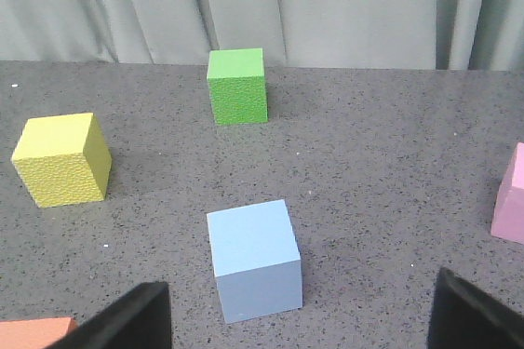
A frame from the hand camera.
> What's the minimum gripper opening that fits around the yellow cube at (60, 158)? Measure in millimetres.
90 millimetres
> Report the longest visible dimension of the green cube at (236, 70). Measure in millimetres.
83 millimetres
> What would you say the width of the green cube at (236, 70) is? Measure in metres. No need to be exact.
0.06 metres
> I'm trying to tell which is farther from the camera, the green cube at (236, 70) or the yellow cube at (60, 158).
the green cube
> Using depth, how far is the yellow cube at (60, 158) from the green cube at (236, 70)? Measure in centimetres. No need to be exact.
20 centimetres
